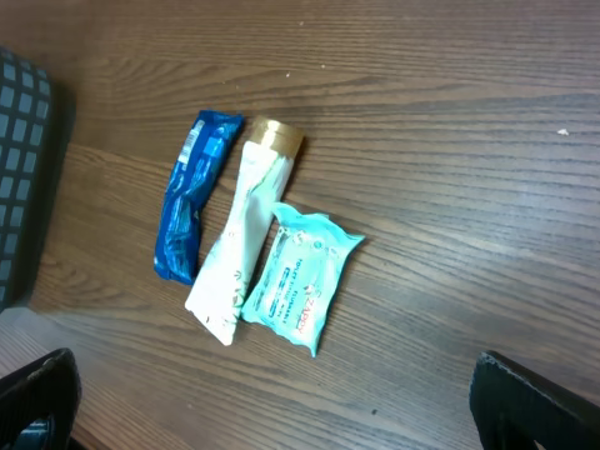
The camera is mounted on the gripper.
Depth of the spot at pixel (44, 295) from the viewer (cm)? 54.5 centimeters
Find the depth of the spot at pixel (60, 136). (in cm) 54.3 centimeters
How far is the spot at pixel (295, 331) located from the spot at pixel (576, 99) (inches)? 11.1 inches
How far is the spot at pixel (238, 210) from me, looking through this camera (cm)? 36.7 centimeters
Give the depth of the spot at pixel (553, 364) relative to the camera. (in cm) 29.9 centimeters
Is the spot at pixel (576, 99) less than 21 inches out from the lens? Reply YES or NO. YES
